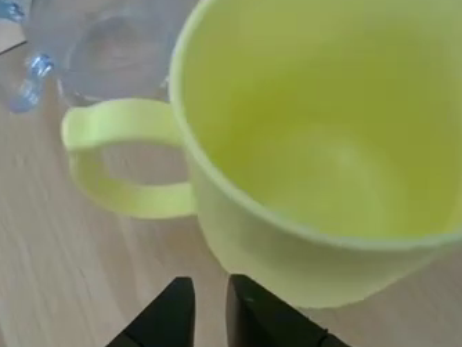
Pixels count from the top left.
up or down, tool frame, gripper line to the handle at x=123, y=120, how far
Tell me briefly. That's 0.040 metres up, gripper frame.
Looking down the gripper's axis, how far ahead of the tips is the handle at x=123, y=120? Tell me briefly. About 0.025 metres.
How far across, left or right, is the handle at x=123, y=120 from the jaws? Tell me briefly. Estimate: 0.022 metres to the left.
